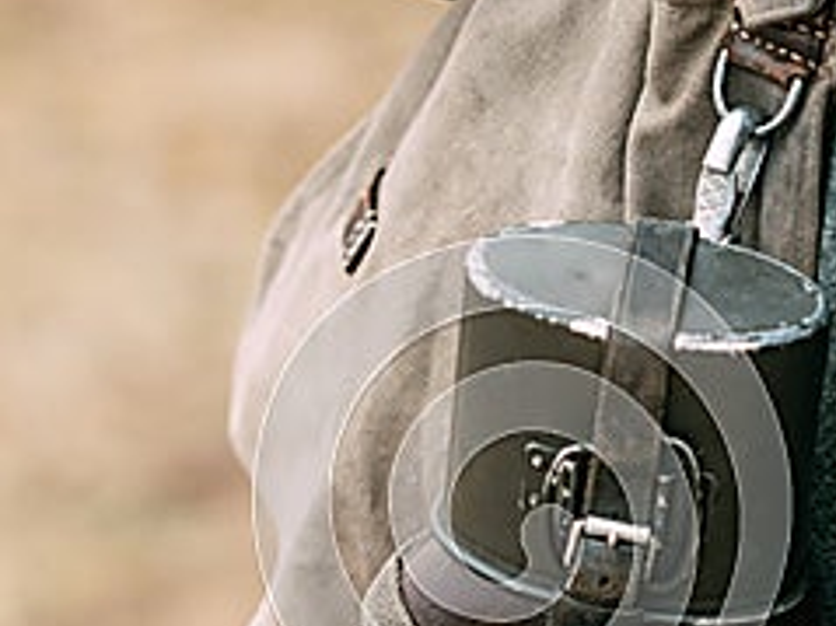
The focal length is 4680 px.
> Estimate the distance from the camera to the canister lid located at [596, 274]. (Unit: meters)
1.31 m
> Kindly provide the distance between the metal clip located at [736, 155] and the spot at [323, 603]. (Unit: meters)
0.22 m
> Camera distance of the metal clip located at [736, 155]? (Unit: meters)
1.34 m
